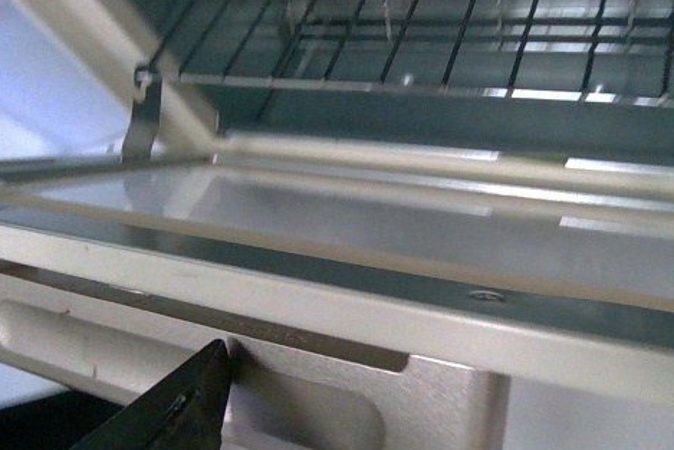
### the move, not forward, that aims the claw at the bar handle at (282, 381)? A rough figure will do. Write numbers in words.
Twenty-nine millimetres to the left and one millimetre down

